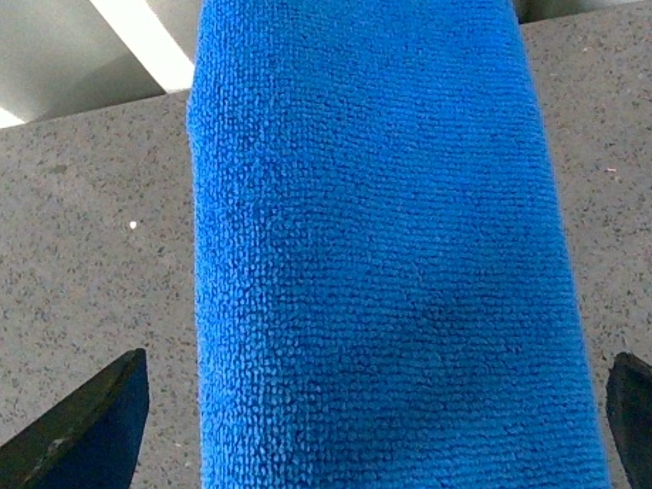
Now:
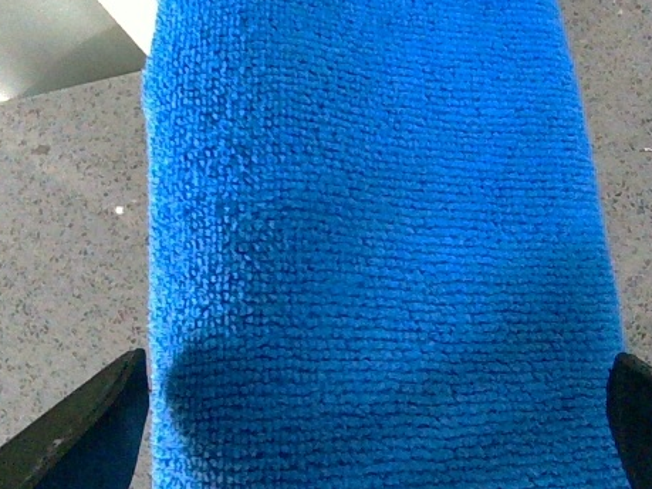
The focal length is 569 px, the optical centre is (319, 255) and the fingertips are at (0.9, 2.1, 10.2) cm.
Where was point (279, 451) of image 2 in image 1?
[307, 399]
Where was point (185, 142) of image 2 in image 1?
[227, 160]
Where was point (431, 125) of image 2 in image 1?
[422, 147]
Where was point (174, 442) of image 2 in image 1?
[221, 396]
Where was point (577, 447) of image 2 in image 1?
[541, 403]
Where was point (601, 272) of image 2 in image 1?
[561, 266]
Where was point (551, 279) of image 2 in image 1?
[520, 271]
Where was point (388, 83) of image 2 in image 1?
[387, 113]
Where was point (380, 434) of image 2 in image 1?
[385, 388]
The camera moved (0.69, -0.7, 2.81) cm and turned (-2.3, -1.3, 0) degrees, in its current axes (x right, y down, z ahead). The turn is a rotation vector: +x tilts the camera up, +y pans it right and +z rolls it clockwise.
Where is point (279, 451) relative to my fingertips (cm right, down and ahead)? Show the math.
In image 1: (307, 399)
Lens distortion: small
Without the rotation = (307, 399) rotated by (2.3, 1.3, 0) degrees = (320, 375)
Disparity in y = 375 − 451 = -76 px
Pixels from centre = 375 − 255 = 120 px
Depth = (focal length × move down − pixels from centre × move ahead) / disparity = (569 × (-0.7) − 120 × 2.81) / (-76) = (-398.3 − 337.2) / (-76) = -735.5 / (-76) = 9.7 cm
Right of the camera = (x − centre x) × depth / focal length = (279 − 319) × 9.7 / 569 = -0.7 cm
Down from the camera = (y − centre y) × depth / focal length = (451 − 255) × 9.7 / 569 = 3.3 cm
From the fingertips = (right, down, depth) − fingertips = (-0.7, 3.3, 9.7) − (0.9, 2.1, 10.2) = (-1.6, 1.2, -0.5) cm
Between the fingers? yes
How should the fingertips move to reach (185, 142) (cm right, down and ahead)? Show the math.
In image 1: (227, 160)
Lens distortion: small
Without the rotation = (227, 160) rotated by (2.3, 1.3, 0) degrees = (240, 137)
Disparity in x = 240 − 185 = 55 px
Pixels from centre = 240 − 319 = -79 px
Depth = (focal length × move right − pixels from centre × move ahead) / disparity = (569 × 0.69 − (-79) × 2.81) / 55 = (392.61 − (-221.99)) / 55 = 614.6 / 55 = 11.2 cm
Right of the camera = (x − centre x) × depth / focal length = (185 − 319) × 11.2 / 569 = -2.6 cm
Down from the camera = (y − centre y) × depth / focal length = (142 − 255) × 11.2 / 569 = -2.2 cm
From the fingertips = (right, down, depth) − fingertips = (-2.6, -2.2, 11.2) − (0.9, 2.1, 10.2) = (-3.5, -4.3, 1.0) cm
Between the fingers? no
